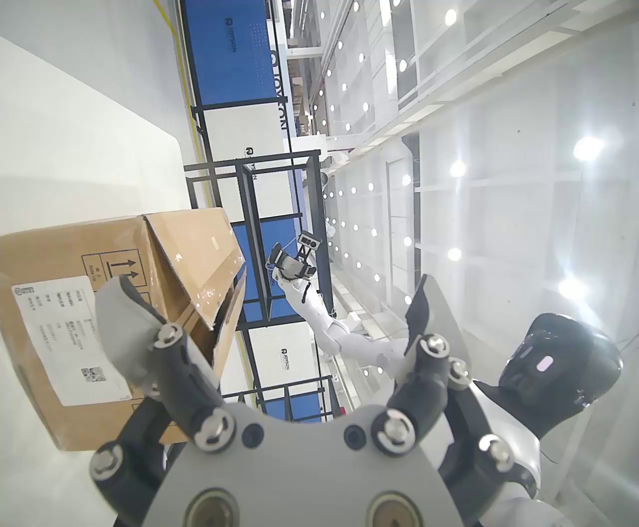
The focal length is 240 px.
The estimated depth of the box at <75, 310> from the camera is 19.6 cm.
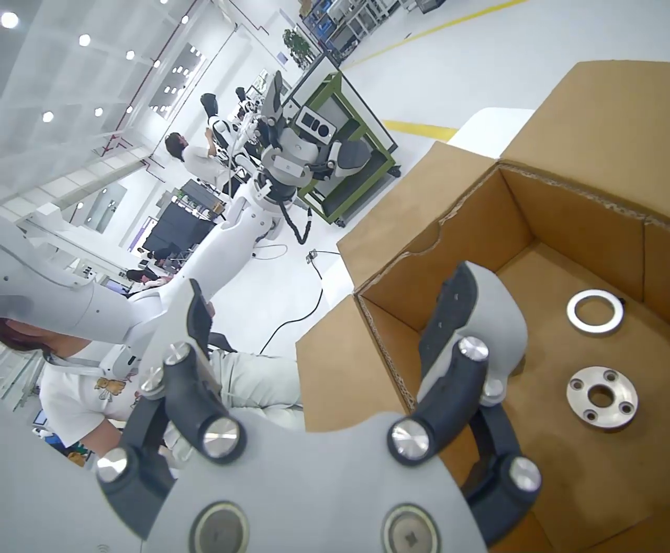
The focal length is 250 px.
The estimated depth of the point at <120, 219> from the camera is 525.6 cm.
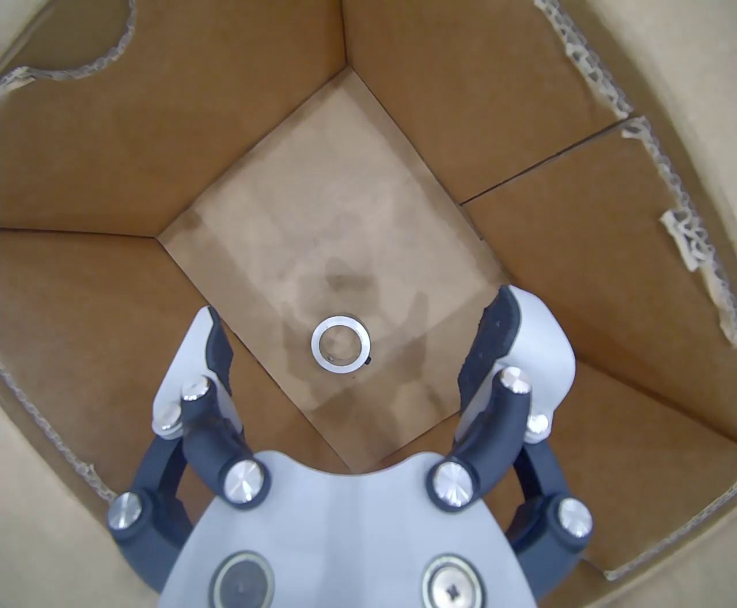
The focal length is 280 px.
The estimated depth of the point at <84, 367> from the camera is 13.2 cm.
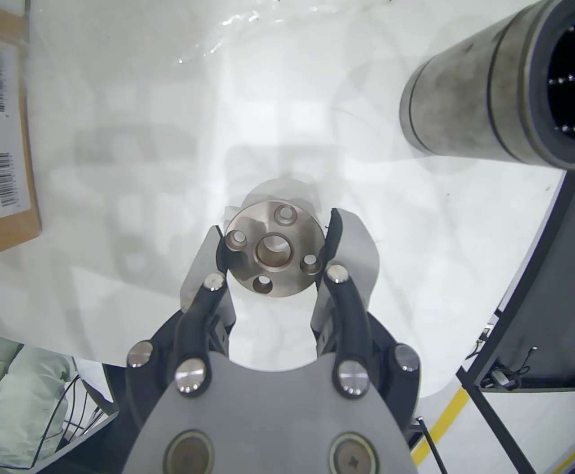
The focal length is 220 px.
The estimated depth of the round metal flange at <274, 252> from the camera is 11.2 cm.
